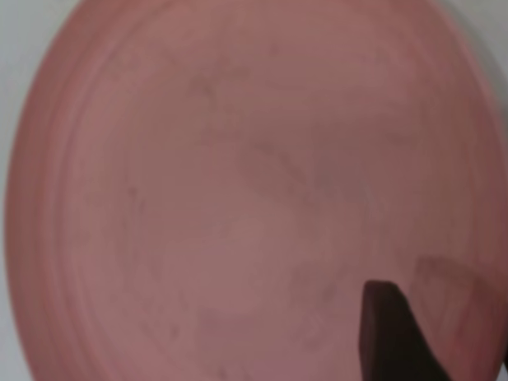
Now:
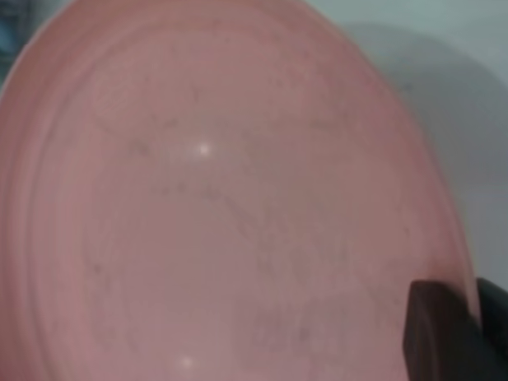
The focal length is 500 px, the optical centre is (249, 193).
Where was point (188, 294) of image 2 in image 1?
out of view
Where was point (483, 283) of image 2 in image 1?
on the gripper
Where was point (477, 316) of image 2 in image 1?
on the gripper
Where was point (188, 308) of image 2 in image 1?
out of view
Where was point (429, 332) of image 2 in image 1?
on the gripper
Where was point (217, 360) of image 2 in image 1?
out of view
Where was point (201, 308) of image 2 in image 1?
out of view
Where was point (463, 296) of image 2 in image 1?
on the gripper
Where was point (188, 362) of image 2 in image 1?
out of view
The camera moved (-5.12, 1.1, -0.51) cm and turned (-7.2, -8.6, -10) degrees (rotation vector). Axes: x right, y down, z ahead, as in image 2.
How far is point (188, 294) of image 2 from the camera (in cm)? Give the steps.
In image 1: out of view, so can't triangulate
Estimated depth ≈ 17.6 cm
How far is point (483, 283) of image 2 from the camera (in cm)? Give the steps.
In image 1: it moves with the camera, so can't triangulate
Estimated depth ≈ 12.3 cm
